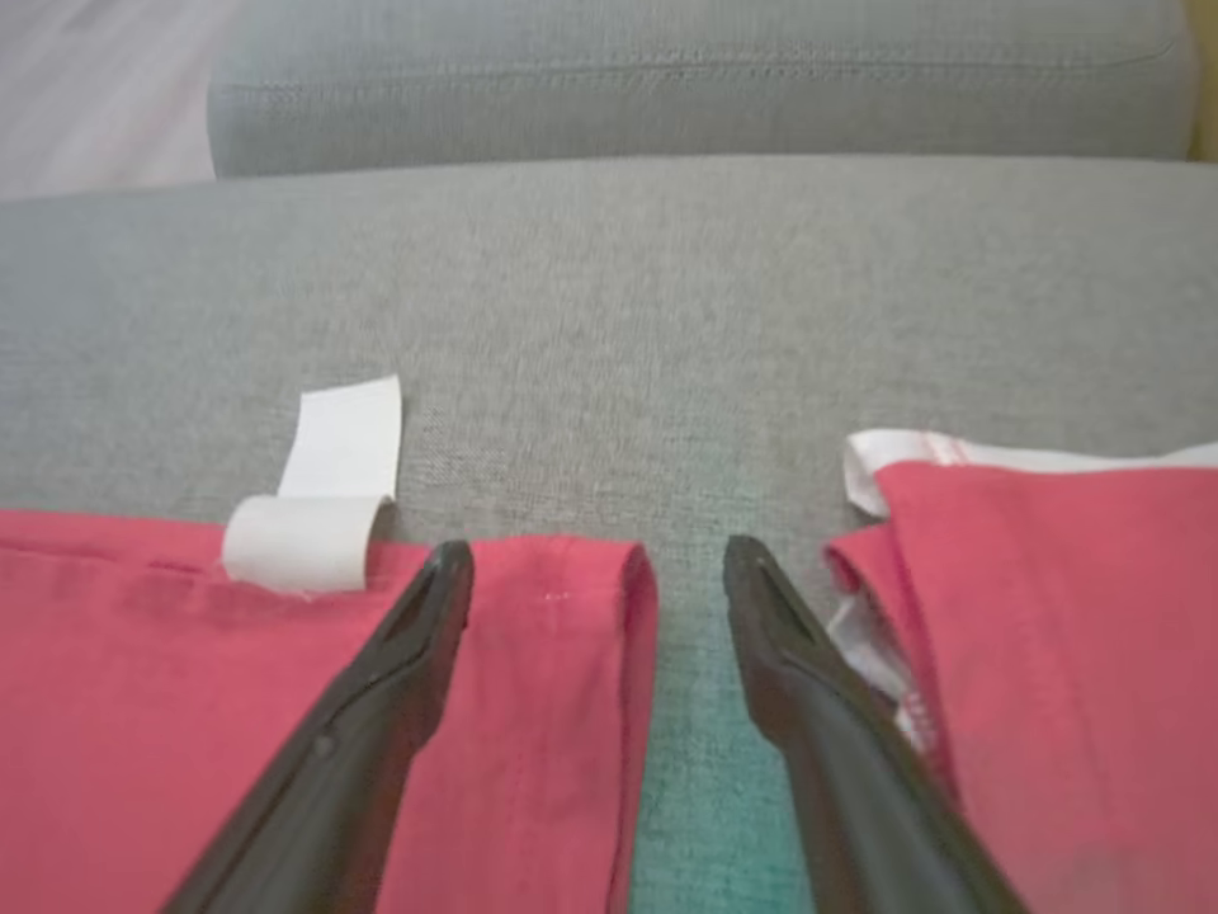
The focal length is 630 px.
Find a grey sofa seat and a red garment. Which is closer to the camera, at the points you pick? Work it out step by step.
Grey sofa seat: pixel (363, 84), depth: about 32.3 cm
Red garment: pixel (47, 689), depth: about 11.6 cm
Compare the depths: 11.6 < 32.3
Answer: red garment
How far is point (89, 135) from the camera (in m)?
1.00
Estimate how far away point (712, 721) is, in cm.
10.8
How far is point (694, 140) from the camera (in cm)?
30.7
